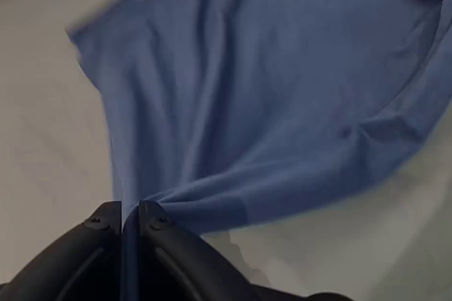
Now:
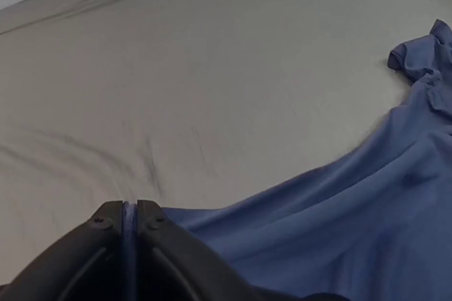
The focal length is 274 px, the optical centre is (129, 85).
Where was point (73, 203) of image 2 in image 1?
[45, 102]
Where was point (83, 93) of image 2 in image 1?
[51, 29]
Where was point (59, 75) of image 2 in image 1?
[32, 23]
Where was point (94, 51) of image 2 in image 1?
out of view
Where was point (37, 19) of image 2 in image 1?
out of view
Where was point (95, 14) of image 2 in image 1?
out of view
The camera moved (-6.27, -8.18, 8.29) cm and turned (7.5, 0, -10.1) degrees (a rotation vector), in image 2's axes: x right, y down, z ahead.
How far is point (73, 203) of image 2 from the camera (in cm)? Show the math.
Match in image 1: (45, 102)
Lens distortion: too large to triangulate
Estimated depth ≈ 28.6 cm
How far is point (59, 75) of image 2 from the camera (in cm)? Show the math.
Match in image 1: (32, 23)
Lens distortion: too large to triangulate
Estimated depth ≈ 52.0 cm
